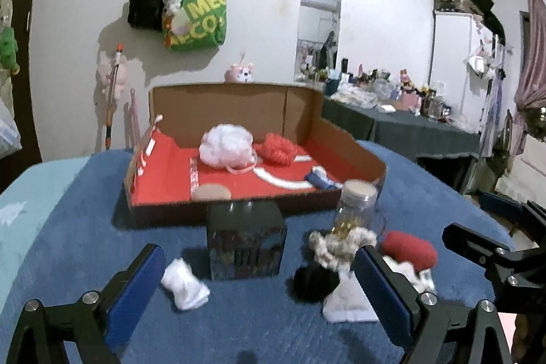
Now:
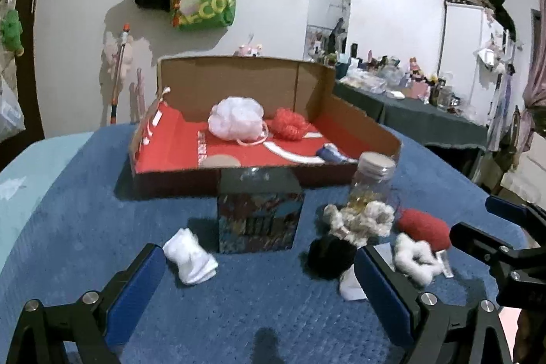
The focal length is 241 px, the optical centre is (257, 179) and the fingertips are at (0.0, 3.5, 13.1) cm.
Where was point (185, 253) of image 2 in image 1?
[180, 282]
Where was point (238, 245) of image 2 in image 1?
[228, 272]
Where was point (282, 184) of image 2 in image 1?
[266, 218]
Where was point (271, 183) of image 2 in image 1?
[256, 217]
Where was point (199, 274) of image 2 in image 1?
[193, 301]
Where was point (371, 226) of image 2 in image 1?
[353, 252]
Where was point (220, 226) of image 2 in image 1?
[210, 257]
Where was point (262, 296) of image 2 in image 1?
[251, 319]
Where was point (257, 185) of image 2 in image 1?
[243, 220]
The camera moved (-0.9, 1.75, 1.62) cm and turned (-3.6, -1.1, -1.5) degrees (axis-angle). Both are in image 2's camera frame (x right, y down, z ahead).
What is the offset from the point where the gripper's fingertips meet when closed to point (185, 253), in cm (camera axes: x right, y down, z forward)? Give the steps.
Match in image 1: (180, 282)
Lens distortion: too large to triangulate
Depth ≈ 17.6 cm
Right of the camera ≈ -5.6 cm
Down from the camera ≈ 5.8 cm
From the fingertips = (right, down, depth) - fingertips = (-5.6, 5.8, 17.6) - (0.0, 3.5, 13.1) = (-5.6, 2.3, 4.5) cm
Would closing now pinch that exact spot? no
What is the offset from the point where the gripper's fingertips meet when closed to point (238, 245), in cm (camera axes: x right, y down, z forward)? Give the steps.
Match in image 1: (228, 272)
Lens distortion: too large to triangulate
Depth ≈ 20.3 cm
Right of the camera = (x - centre x) · depth / focal length = (238 - 257) · 20.3 / 241 = -1.6 cm
Down from the camera = (y - centre y) · depth / focal length = (245 - 179) · 20.3 / 241 = 5.6 cm
From the fingertips = (right, down, depth) - fingertips = (-1.6, 5.6, 20.3) - (0.0, 3.5, 13.1) = (-1.6, 2.1, 7.2) cm
Would closing now pinch that exact spot? no
